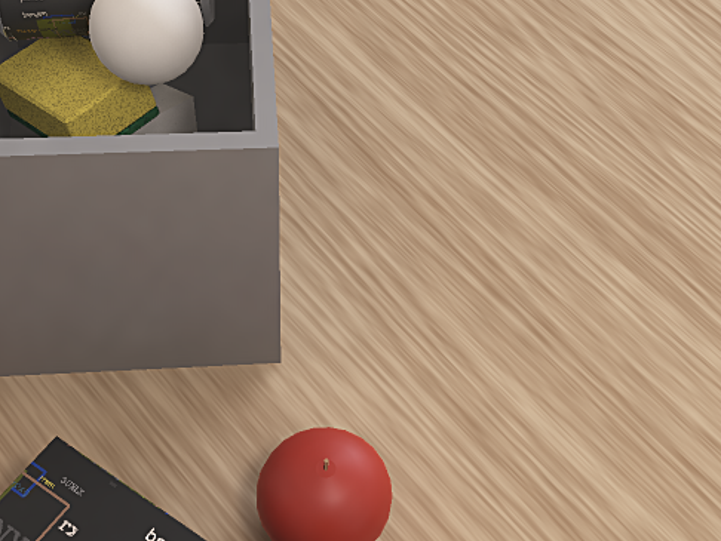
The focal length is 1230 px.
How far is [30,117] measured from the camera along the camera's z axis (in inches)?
30.71

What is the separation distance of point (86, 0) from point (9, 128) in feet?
0.58

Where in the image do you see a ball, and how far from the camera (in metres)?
[146,27], 0.699 metres

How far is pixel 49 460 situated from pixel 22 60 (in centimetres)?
26.5

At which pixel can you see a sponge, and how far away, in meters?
(70, 91), 0.754 meters

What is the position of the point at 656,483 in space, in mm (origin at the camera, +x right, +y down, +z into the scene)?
(186, 135, 776)

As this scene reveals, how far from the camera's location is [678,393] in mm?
813

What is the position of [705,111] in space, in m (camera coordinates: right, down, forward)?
(0.268, -0.123, 0.956)

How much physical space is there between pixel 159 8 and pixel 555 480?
375 millimetres

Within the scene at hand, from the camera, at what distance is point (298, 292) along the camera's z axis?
0.84m

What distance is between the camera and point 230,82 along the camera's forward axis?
94.5 centimetres

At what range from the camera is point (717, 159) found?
93.0 cm

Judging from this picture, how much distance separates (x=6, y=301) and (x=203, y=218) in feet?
0.46

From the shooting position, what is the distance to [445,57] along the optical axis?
0.98 meters

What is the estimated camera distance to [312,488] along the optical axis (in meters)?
0.69

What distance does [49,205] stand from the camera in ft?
2.15
